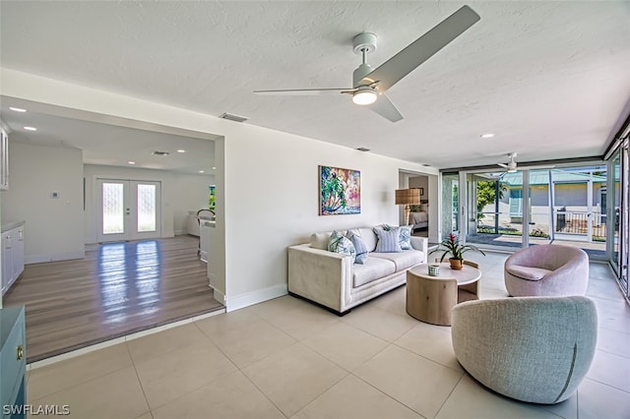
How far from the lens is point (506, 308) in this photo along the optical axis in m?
1.82

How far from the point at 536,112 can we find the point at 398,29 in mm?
2605

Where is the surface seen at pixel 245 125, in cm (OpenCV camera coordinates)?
(-91, -111, 352)

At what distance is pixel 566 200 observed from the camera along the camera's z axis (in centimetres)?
660

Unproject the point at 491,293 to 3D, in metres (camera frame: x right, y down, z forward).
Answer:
(2.61, 1.24, 3.95)

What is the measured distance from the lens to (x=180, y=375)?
2.14 m

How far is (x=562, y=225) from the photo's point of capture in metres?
6.71

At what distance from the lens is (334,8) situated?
57.2 inches

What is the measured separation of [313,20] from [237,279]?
296cm

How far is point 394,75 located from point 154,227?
9808 mm

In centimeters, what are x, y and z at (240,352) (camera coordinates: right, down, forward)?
(-69, 132, 246)

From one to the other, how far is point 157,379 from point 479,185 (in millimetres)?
8920

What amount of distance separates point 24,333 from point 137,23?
1.78 meters

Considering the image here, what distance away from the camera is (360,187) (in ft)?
17.4

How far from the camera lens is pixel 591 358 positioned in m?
1.73

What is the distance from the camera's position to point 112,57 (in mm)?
1938

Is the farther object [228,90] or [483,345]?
[228,90]

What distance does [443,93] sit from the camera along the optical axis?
8.57ft

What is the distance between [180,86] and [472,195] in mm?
8294

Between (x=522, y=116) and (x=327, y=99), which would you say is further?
(x=522, y=116)

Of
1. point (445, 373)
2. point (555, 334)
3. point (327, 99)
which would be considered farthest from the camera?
point (327, 99)

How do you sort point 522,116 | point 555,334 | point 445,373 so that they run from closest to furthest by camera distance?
point 555,334 → point 445,373 → point 522,116

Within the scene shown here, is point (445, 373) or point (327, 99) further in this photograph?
point (327, 99)
